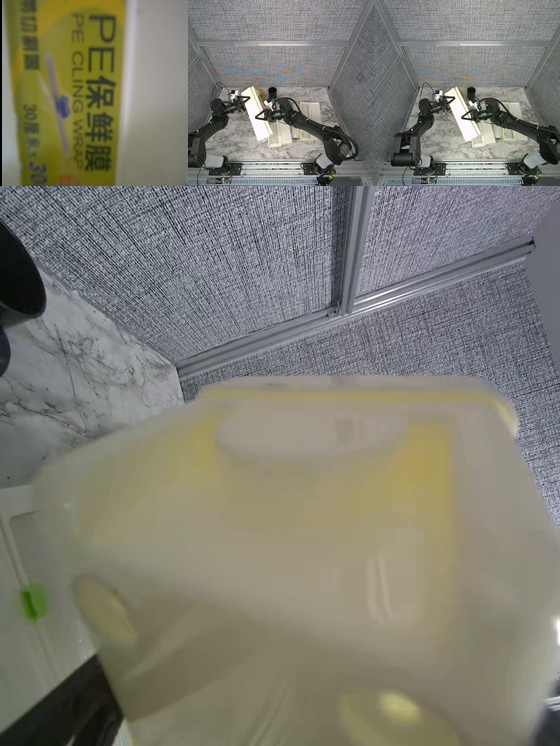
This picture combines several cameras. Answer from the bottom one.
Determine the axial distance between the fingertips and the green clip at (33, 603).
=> Approx. 9.1 cm
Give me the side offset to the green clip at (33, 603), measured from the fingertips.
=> Left by 17.1 cm
